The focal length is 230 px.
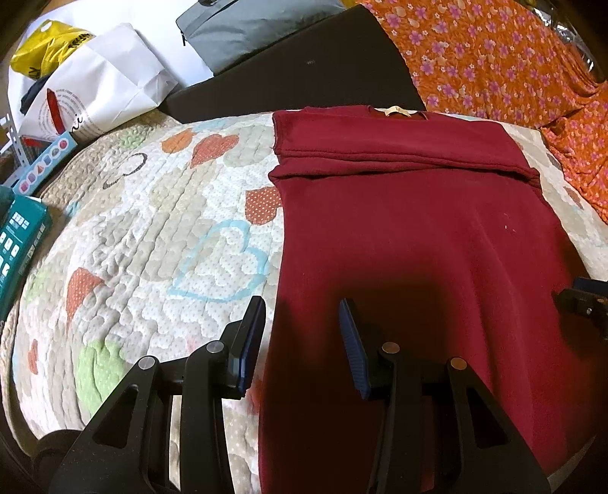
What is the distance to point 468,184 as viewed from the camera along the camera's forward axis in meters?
0.200

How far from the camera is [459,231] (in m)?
0.164

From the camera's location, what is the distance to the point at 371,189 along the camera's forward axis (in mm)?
216

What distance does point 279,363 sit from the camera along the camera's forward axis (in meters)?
0.123

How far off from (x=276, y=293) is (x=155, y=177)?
11.41 inches

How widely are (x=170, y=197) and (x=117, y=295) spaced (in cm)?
14.8

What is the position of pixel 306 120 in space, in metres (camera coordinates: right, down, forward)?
(0.007, -0.163, 0.264)

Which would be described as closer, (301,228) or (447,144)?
(301,228)

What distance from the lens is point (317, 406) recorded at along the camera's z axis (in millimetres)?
105

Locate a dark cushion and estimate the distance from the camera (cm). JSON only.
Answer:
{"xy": [304, 72], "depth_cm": 39.8}

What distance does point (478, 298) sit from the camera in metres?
0.123

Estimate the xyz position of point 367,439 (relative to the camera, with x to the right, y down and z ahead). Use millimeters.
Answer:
(35, 99, 90)

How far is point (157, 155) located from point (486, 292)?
1.640 ft

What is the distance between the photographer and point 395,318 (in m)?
0.131

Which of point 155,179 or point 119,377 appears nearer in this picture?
point 119,377

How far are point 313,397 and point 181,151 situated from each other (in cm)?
40.8

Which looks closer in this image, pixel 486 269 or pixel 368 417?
pixel 368 417

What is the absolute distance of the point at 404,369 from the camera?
0.214 ft
